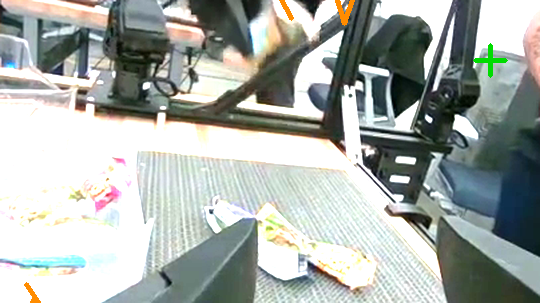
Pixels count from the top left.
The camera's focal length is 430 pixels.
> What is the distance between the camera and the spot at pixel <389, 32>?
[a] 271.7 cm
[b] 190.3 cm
a
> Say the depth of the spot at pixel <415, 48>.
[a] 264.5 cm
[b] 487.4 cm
a
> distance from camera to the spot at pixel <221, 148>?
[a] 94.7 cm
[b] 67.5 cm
b
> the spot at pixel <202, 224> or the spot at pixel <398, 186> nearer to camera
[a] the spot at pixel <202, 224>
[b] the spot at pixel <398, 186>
a
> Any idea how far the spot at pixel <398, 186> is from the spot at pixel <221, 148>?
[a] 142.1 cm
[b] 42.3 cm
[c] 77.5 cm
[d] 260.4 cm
b
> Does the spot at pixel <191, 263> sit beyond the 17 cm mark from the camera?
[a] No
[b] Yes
a
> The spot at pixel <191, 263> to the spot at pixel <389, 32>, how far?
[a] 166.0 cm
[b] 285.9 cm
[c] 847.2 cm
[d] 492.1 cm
b
